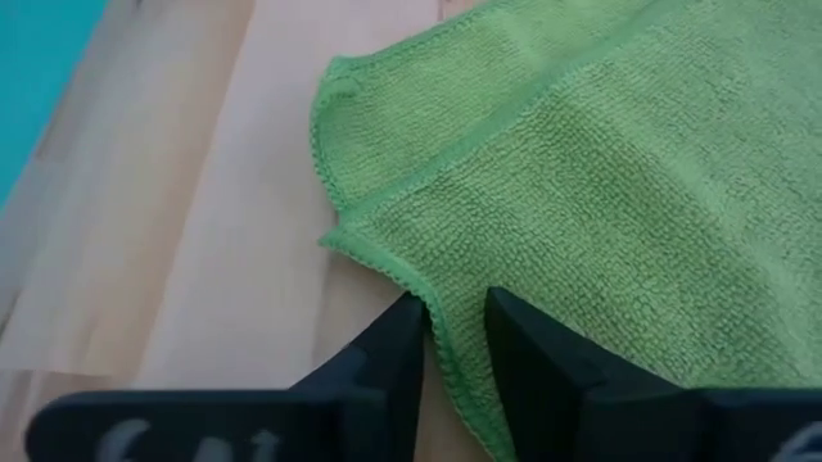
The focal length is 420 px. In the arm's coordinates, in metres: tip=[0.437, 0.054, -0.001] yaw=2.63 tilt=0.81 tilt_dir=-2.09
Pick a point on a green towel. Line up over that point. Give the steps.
Green towel: at (569, 146)
Spot straight below the gripper: (453, 307)
Gap right in the picture ≈ 0.036 m
Gap up in the picture ≈ 0.046 m
Picture right, in the arm's axes = (cos(yaw), sin(yaw)) = (cos(2.63), sin(2.63)) = (-0.872, 0.490)
Picture up, in the arm's axes = (-sin(yaw), cos(yaw)) = (-0.490, -0.872)
Move = gap right × picture right + gap up × picture up = 0.036 × (-0.872, 0.490) + 0.046 × (-0.490, -0.872) = (-0.054, -0.022) m
New position = tip + move = (0.437, 0.054) + (-0.054, -0.022) = (0.383, 0.032) m
Distance to move = √((-0.054)² + (-0.022)²) = 0.058 m
Lined up already (within 0.02 m)? 0.058 ≥ 0.02, so no
